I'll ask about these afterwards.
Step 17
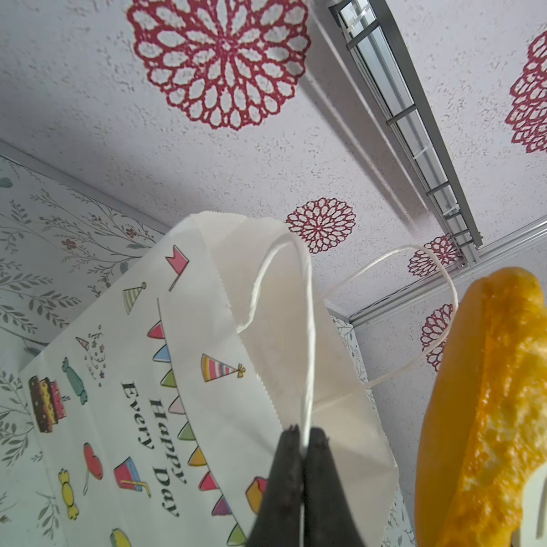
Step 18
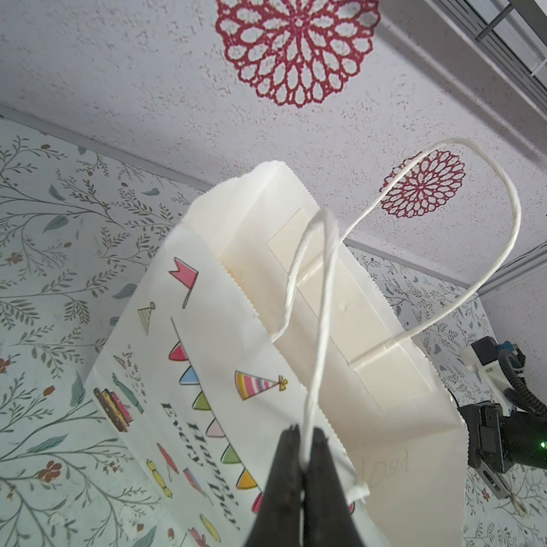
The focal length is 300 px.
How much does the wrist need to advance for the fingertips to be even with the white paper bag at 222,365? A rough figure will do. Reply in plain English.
About 6 cm along the axis.
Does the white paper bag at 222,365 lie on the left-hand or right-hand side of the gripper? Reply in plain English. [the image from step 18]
The answer is left.
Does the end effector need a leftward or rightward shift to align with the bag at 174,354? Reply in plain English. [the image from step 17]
The answer is left.
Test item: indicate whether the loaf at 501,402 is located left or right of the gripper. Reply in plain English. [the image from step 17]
From what I can see, right.
